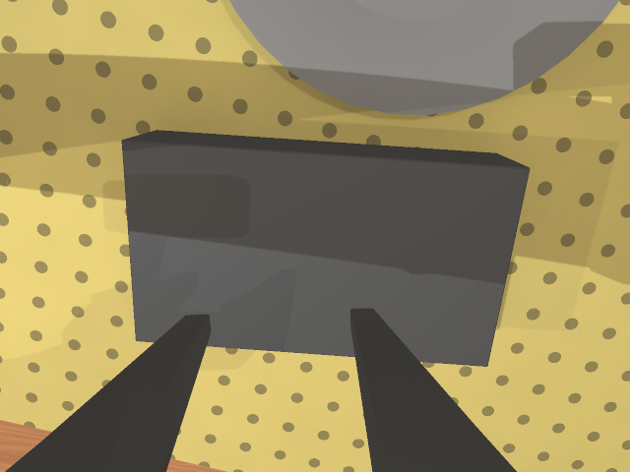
[request] Compute the distance along the gripper's forward axis from the finger tips to the box at x=320, y=241.
[reply] 10.4 cm
[request] Compute the distance along the gripper's forward axis from the finger tips to the spot at pixel x=223, y=170.
[reply] 10.6 cm
[request] Compute the distance along the gripper's forward axis from the finger tips to the spot at pixel x=396, y=54.
[reply] 14.1 cm
[request] Compute the distance along the gripper's forward axis from the finger tips to the spot at pixel x=283, y=265.
[reply] 10.5 cm
[request] How much left-right adjustment before the fingers are lined up with the spot at pixel x=396, y=54?
[reply] 5.7 cm right
[request] Sideways and up-down adjustment to point the claw at the spot at pixel x=223, y=170?
[reply] 3.4 cm left, 2.8 cm up
[request] Vertical misalignment, gripper frame, to the spot at pixel x=396, y=54: how much and which way?
[reply] 8.4 cm up
